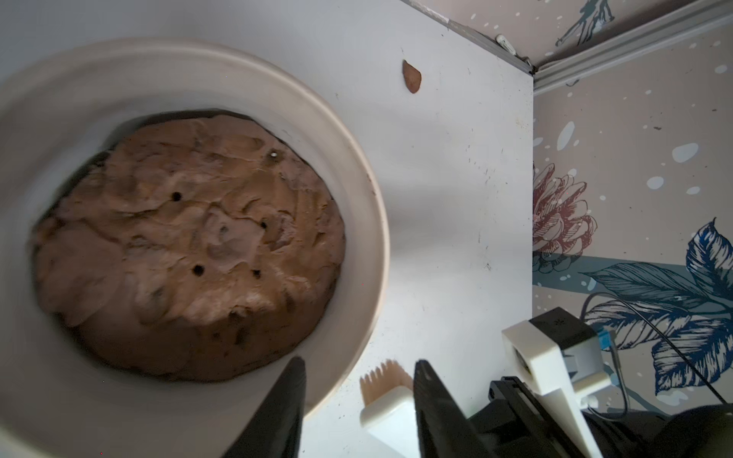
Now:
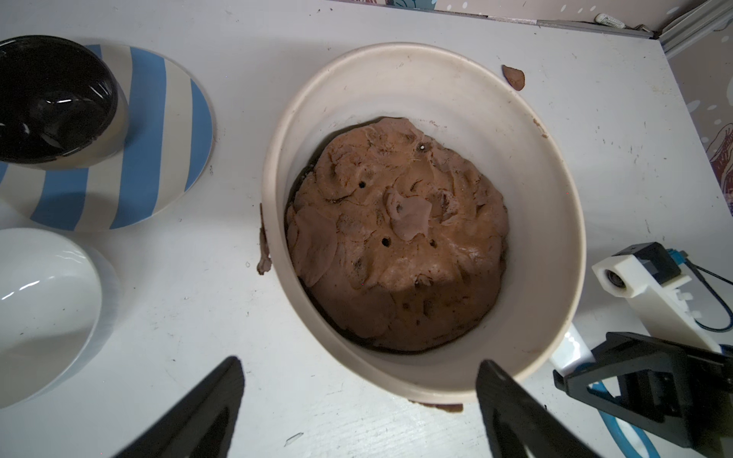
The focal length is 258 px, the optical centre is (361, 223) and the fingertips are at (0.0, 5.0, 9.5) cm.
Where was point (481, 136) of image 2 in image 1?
[330, 165]
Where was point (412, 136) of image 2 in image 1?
[261, 140]
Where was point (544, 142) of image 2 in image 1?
[373, 199]
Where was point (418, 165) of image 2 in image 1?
[261, 178]
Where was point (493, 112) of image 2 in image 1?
[336, 148]
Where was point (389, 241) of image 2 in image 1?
[202, 270]
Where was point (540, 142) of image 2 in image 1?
[370, 197]
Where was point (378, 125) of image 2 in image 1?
[211, 122]
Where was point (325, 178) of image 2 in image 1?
[118, 182]
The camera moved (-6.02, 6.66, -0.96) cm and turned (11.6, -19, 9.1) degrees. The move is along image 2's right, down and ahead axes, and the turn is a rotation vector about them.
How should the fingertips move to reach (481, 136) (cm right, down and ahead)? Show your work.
Same point in image 1: (330, 165)
Lens distortion: small
Corrected for the turn = (330, 165) rotated by (-11.6, 19, -9.1) degrees = (412, 217)
Shift in y = 217 - 136 = 81 px
Pixels from centre = 217 - 223 = -6 px
Depth = (focal length · move down - pixels from centre · move ahead) / shift = (258 · 6.66 - (-6) · (-0.96)) / 81 = (1718.28 - 5.76) / 81 = 1712.52 / 81 = 21.1 cm
Right of the camera ≈ 9.9 cm
Down from the camera ≈ -6.7 cm
Offset = (right, down, depth) - fingertips = (9.9, -6.7, 21.1) - (0.0, 5.0, 9.5) = (9.9, -11.7, 11.6) cm
Between the fingers? no
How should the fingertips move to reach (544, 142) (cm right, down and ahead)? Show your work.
Same point in image 1: (373, 199)
Lens distortion: small
Corrected for the turn = (373, 199) rotated by (-11.6, 19, -9.1) degrees = (463, 243)
Shift in y = 243 - 142 = 101 px
Pixels from centre = 243 - 223 = 20 px
Depth = (focal length · move down - pixels from centre · move ahead) / shift = (258 · 6.66 - 20 · (-0.96)) / 101 = (1718.28 - (-19.2)) / 101 = 1737.48 / 101 = 17.2 cm
Right of the camera ≈ 12.3 cm
Down from the camera ≈ -5.1 cm
Offset = (right, down, depth) - fingertips = (12.3, -5.1, 17.2) - (0.0, 5.0, 9.5) = (12.3, -10.1, 7.7) cm
Between the fingers? no
